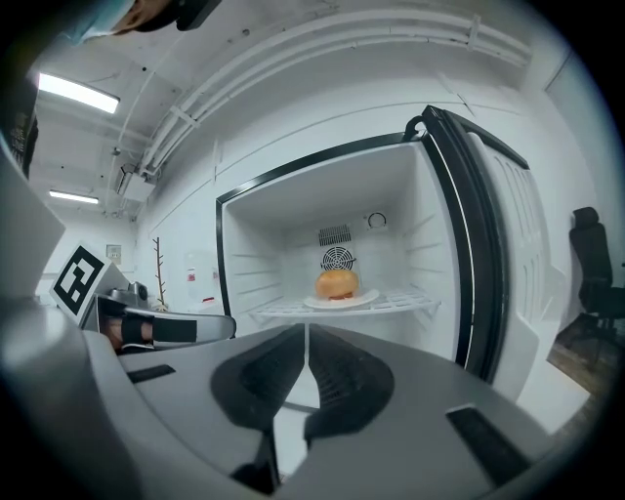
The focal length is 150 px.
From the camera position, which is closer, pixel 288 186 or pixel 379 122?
pixel 288 186

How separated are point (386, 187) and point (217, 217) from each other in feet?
1.182

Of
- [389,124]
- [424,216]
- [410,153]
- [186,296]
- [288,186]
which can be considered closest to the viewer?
[410,153]

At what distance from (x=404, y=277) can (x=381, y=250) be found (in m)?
0.092

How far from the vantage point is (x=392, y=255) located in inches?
13.76

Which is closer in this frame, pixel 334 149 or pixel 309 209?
pixel 334 149

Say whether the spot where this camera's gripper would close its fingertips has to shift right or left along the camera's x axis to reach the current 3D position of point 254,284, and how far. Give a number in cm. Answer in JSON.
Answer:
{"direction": "left", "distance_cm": 12.0}

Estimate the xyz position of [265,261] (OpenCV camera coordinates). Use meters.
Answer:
(-0.115, 0.029, 0.380)

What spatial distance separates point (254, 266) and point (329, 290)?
0.605 feet

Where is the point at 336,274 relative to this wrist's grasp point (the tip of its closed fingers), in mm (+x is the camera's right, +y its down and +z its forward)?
(62, -4, 183)

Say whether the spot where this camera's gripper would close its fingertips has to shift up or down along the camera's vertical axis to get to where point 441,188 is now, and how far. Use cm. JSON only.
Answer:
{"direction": "up", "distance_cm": 13.4}

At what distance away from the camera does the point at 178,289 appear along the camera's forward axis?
131.6cm

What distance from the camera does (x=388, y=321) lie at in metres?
0.340

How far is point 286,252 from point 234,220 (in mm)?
194

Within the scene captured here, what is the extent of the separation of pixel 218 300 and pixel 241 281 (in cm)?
112.5

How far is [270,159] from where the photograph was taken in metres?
1.051

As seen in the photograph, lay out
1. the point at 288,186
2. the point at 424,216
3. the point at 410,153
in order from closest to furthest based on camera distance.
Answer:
the point at 410,153 < the point at 424,216 < the point at 288,186

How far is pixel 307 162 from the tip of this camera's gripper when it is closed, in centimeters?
22.1

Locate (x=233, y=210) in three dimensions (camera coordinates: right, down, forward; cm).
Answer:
(-16.1, -8.6, 29.3)

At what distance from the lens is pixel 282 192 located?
26.9cm

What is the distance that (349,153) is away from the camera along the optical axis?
19.2 centimetres

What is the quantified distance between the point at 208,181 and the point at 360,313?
6.105ft

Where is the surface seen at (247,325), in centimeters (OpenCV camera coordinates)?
(-13.0, 16.0, 28.1)

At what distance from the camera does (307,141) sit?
94.3 cm

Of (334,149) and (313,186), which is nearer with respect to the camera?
(334,149)

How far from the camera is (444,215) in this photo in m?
0.146

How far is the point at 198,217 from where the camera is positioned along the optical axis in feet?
4.389
